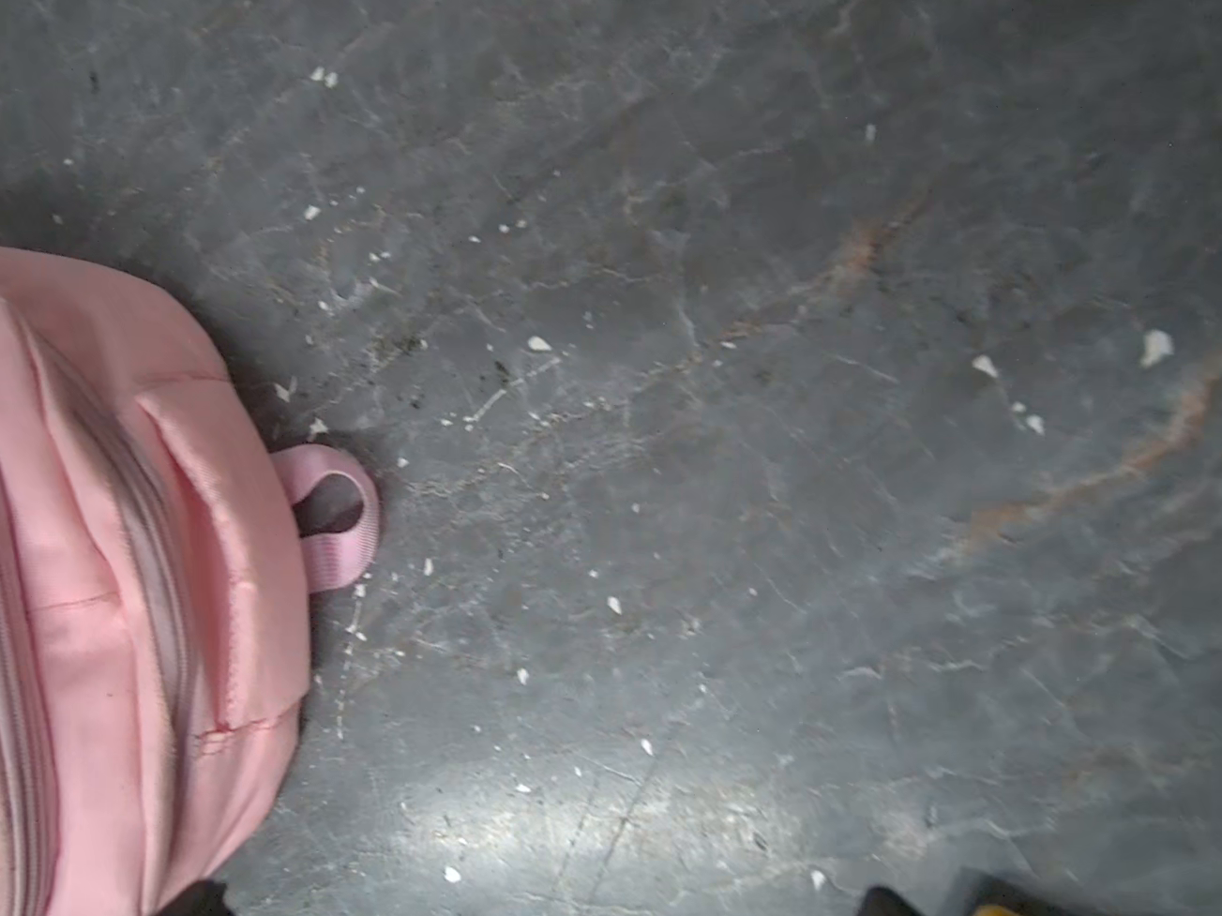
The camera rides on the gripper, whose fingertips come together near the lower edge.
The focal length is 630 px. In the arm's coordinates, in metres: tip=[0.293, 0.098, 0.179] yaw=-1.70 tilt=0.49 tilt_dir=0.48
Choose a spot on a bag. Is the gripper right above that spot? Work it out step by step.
Bag: at (3, 570)
Where the gripper would land: (661, 655)
Error right in the image ≈ -0.217 m
Error up in the image ≈ 0.036 m
Image right, in the arm's axes = (cos(yaw), sin(yaw)) = (cos(-1.70), sin(-1.70)) = (-0.129, -0.992)
Image up, in the arm's axes = (-sin(yaw), cos(yaw)) = (0.992, -0.129)
Move = error right * image right + error up * image up = -0.217 * (-0.129, -0.992) + 0.036 * (0.992, -0.129) = (0.064, 0.211) m
Target = tip + move = (0.293, 0.098) + (0.064, 0.211) = (0.357, 0.309) m
Length of the move = sqrt(0.064^2 + 0.211^2) = 0.220 m
Lined up (within 0.02 m)? 0.220 >= 0.02, so no
